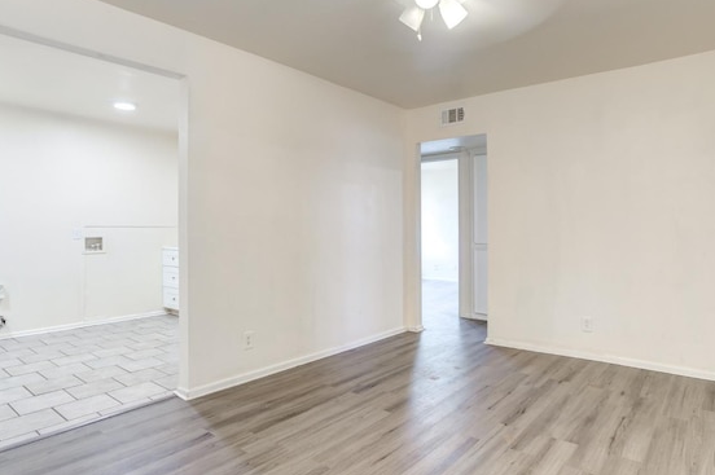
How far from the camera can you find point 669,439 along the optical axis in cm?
232

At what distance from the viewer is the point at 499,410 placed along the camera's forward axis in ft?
8.90

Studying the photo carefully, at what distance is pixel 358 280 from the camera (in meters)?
4.27

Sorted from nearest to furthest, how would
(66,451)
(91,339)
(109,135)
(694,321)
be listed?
(66,451) < (694,321) < (91,339) < (109,135)

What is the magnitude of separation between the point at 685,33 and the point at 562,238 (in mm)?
1762

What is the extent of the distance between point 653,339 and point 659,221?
95cm

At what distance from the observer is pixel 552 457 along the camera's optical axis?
2.16 meters

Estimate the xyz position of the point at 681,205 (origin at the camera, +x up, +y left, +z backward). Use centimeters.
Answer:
(25, -251, -328)

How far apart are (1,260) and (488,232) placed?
5.04m

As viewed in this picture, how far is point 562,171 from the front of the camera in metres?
3.83

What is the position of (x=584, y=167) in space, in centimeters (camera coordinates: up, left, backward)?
(61, -198, -371)

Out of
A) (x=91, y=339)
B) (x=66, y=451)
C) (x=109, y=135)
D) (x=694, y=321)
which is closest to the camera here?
(x=66, y=451)

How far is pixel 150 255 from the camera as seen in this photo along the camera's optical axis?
586 cm

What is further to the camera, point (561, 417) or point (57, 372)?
point (57, 372)

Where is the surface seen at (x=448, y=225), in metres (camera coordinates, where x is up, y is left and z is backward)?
(0.28, -2.13, -10.04)

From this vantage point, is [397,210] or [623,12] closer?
[623,12]

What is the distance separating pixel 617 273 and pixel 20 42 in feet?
15.8

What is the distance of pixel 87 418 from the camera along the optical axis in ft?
8.86

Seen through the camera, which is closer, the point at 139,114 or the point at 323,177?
the point at 323,177

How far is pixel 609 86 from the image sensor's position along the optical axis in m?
3.56

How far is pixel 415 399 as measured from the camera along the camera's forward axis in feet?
9.58

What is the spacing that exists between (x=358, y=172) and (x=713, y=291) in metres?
3.05

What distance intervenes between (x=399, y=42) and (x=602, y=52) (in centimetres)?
154
